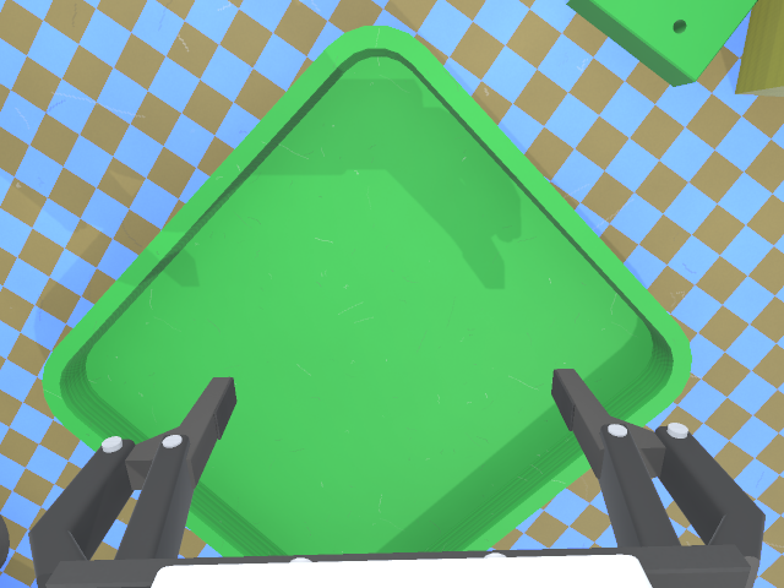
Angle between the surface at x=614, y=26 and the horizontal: 89 degrees
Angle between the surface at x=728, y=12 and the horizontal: 0 degrees
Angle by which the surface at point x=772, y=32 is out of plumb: 0 degrees
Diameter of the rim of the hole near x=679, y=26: 0.004 m
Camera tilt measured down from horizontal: 75 degrees
